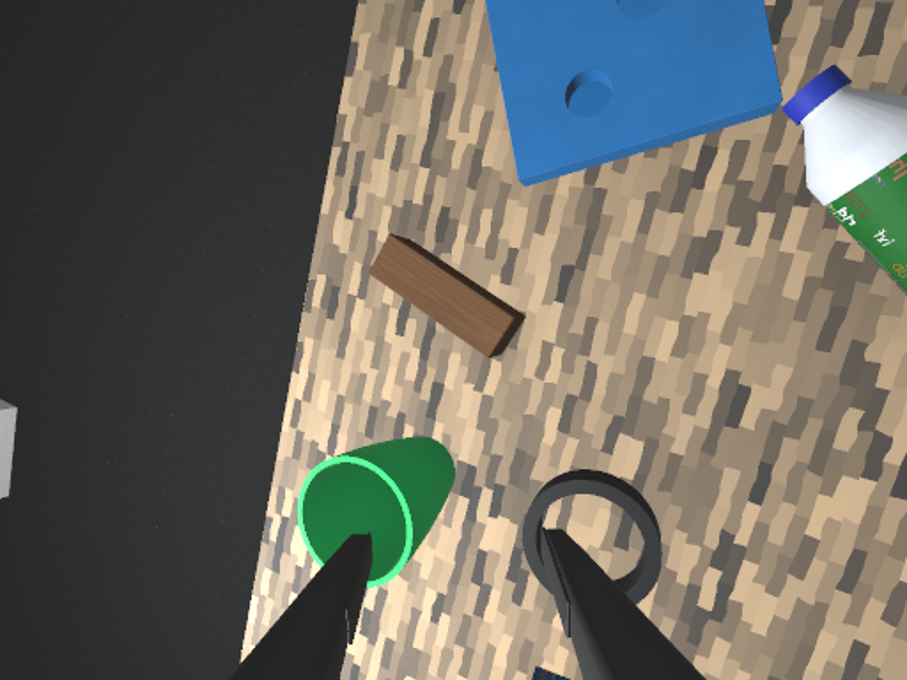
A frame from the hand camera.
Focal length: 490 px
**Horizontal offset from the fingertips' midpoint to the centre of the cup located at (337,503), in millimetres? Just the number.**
122

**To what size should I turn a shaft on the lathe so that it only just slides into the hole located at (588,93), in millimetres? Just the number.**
31

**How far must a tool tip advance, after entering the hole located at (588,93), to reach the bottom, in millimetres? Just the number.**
18

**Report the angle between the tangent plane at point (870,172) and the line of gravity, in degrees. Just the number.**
57

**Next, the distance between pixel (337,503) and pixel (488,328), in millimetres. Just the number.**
170

